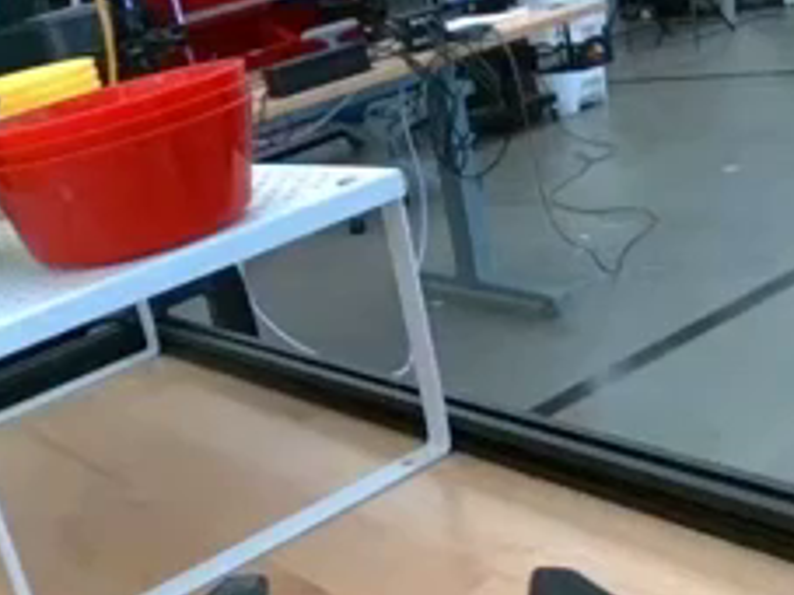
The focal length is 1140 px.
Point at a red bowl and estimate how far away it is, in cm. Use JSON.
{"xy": [106, 204], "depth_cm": 43.2}
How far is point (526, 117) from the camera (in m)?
4.433
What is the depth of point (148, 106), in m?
0.416
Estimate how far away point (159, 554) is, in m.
0.513
